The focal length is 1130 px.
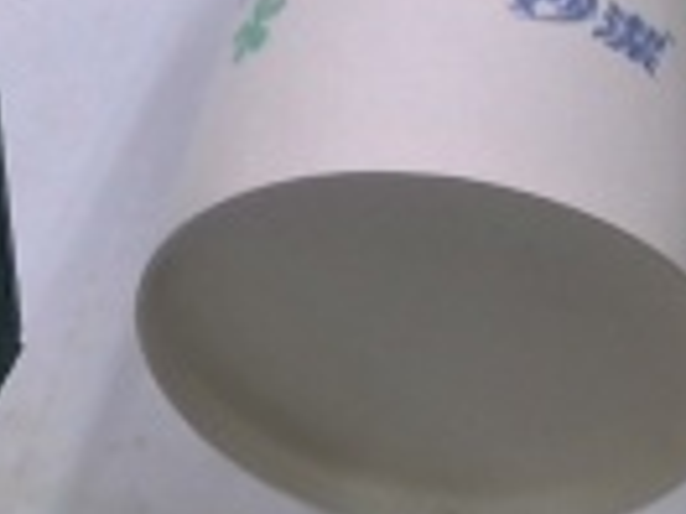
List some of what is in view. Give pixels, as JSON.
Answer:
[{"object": "cup", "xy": [485, 44]}]

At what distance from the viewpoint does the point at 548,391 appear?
0.369 feet

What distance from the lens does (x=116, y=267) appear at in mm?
264

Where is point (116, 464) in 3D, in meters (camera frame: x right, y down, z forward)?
(-0.045, 0.041, 0.231)

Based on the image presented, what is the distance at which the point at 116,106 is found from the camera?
30.2cm

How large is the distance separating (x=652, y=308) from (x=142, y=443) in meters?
0.153

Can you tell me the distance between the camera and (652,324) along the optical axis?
10.3 centimetres

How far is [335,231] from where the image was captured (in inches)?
3.97

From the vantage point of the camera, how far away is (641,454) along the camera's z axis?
117 millimetres

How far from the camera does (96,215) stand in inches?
10.81

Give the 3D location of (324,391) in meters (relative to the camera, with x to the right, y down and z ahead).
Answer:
(-0.002, 0.014, 0.119)

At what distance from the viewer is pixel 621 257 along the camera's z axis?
97mm
